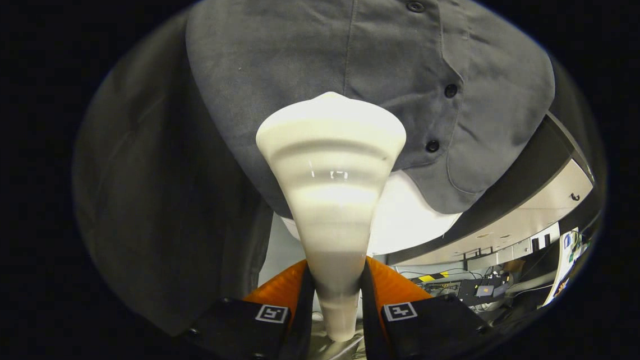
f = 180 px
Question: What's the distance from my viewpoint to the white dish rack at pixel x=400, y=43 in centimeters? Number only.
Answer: White dish rack not found.

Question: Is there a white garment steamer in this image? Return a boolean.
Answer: True

